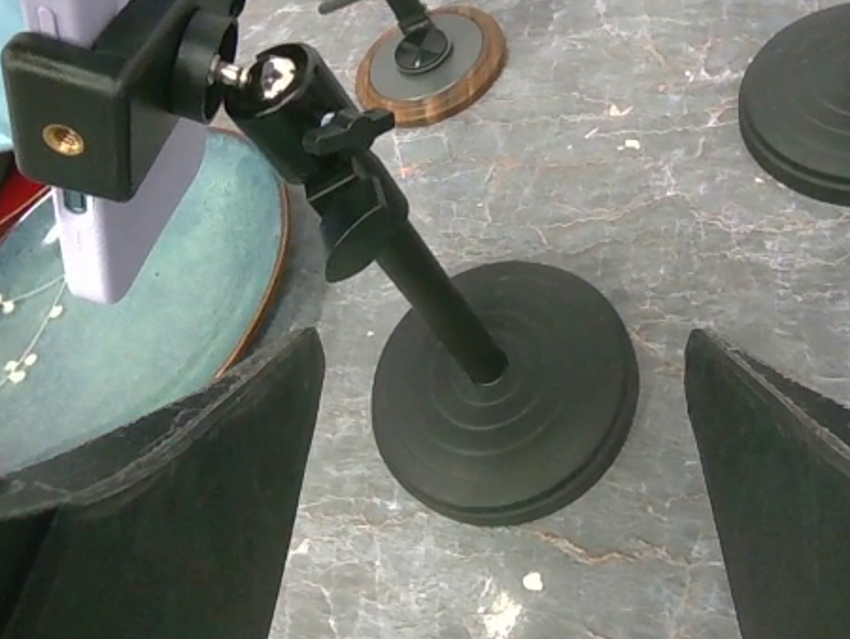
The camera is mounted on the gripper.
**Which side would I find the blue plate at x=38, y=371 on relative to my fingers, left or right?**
left

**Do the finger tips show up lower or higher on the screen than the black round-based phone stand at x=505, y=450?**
Higher.

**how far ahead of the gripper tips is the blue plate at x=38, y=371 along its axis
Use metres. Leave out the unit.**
0.120

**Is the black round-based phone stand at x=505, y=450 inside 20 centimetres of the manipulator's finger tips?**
Yep.

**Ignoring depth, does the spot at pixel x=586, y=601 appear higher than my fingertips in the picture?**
Nope.

